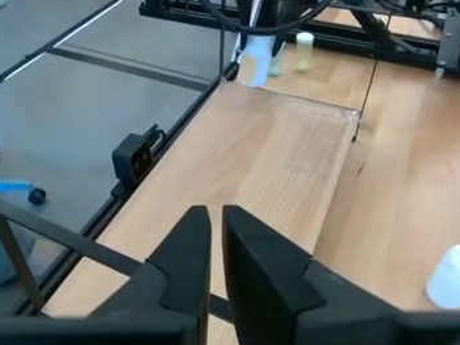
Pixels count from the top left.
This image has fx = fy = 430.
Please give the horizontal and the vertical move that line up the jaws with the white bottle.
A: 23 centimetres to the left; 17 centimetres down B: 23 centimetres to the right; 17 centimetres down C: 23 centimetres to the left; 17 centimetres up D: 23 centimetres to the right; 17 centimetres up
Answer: B
